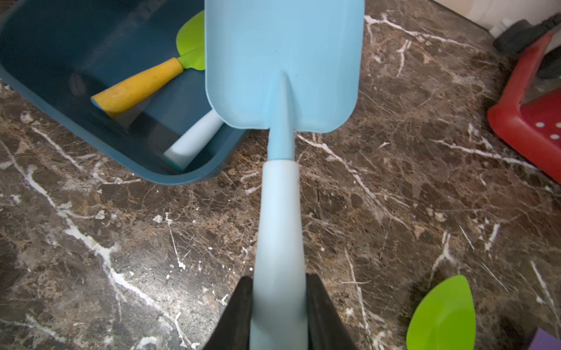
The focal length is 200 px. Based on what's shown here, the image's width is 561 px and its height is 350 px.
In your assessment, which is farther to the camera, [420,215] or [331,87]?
[420,215]

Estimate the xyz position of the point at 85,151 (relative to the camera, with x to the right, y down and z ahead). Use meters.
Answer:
(-0.233, -0.025, 0.236)

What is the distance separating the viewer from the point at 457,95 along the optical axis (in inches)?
11.56

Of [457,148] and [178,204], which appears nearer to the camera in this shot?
[178,204]

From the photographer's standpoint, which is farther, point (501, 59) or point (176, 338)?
point (501, 59)

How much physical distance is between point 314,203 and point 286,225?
0.169 meters

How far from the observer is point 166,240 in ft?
0.729

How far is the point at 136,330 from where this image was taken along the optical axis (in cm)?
20.3

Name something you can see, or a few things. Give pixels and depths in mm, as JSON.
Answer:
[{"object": "table", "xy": [121, 242], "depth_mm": 218}, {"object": "blue shovel", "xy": [281, 70], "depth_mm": 101}, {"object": "storage box", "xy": [194, 178], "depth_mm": 166}]

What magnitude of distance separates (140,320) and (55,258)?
11.2 cm

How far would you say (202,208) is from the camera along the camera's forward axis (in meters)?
0.232

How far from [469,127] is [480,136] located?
0.066ft

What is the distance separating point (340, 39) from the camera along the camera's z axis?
0.323 feet

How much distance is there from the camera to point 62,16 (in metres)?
0.213

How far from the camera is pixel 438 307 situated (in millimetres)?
220

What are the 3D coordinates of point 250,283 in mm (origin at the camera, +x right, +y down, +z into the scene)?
(-13, 45, 86)

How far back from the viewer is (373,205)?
0.249m

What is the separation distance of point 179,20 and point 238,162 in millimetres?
214
